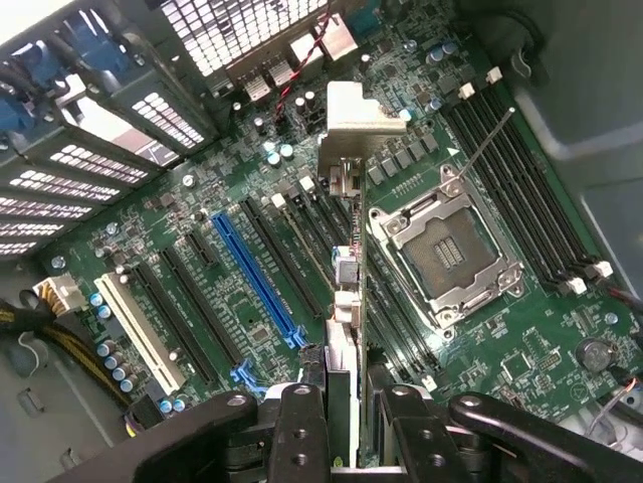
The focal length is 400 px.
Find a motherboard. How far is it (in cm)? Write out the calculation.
Pixel: (208, 271)
Endpoints: (162, 411), (547, 160)
Apparent span = √((547 − 162)² + (411 − 160)²) = 460 px
True span ≈ 30.3 cm
Depth = focal length × true span / apparent span = 400 × 30.3 / 460 = 26.3 cm
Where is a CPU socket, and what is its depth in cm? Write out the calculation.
Pixel: (449, 254)
Endpoints: (417, 198), (480, 307)
Apparent span = √((480 − 417)² + (307 − 198)²) = 126 px
True span ≈ 8.4 cm
Depth = focal length × true span / apparent span = 400 × 8.4 / 126 = 26.7 cm
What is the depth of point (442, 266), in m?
0.262
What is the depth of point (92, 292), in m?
0.257
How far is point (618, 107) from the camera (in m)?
0.200
